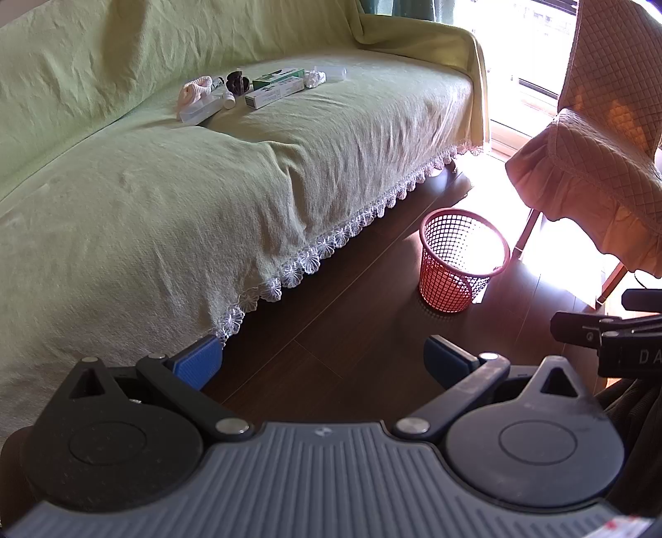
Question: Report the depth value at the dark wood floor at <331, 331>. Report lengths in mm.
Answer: 715 millimetres.

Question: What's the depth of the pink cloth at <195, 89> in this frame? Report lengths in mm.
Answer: 535 millimetres.

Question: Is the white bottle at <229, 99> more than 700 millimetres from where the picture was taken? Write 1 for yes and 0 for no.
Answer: 0

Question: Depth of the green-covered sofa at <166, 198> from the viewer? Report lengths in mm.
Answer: 362 millimetres.

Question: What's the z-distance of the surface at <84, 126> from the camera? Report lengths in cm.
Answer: 52.6 centimetres.

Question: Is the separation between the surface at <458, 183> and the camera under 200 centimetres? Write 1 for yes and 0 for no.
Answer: 1

